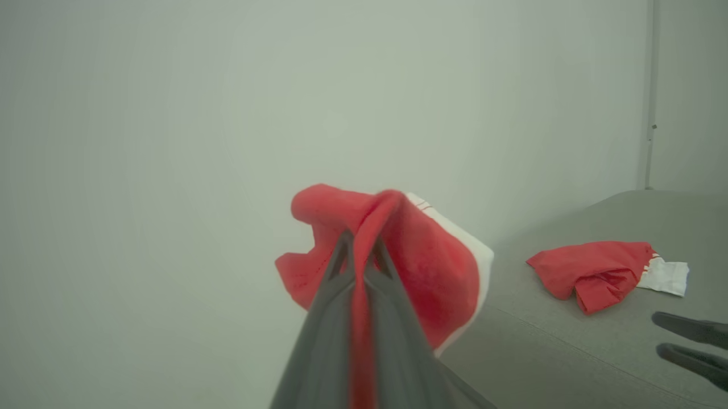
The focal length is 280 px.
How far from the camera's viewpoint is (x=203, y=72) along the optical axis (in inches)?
20.18

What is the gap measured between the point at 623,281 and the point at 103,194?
36.18 inches

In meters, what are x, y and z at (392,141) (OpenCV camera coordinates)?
(0.067, -0.198, 0.735)

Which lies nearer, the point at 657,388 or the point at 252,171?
the point at 657,388

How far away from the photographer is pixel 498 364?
56.9cm

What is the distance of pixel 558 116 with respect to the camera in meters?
1.038

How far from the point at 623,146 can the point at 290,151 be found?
1.679 metres

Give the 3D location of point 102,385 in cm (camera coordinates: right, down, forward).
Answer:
(-54.0, 34.6, 52.4)

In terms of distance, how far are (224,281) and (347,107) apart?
48.7 centimetres

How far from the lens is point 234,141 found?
1.847 feet

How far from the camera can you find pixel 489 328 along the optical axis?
581 millimetres

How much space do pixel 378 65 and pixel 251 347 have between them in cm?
75.4

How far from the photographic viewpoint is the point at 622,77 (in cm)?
121.5

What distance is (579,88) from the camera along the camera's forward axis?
1.066 m

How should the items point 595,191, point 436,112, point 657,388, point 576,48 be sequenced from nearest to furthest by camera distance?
point 657,388
point 436,112
point 576,48
point 595,191

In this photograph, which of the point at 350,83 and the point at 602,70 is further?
the point at 602,70

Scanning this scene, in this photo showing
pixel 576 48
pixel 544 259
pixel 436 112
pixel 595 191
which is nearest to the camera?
pixel 544 259

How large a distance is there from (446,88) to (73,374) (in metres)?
1.076

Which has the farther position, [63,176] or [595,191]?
[595,191]

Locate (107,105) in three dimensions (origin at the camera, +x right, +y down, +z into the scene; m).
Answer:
(-0.449, -0.192, 0.455)

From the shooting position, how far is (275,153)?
0.605 meters

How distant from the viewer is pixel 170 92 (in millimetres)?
495

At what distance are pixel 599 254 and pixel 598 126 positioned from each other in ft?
3.304
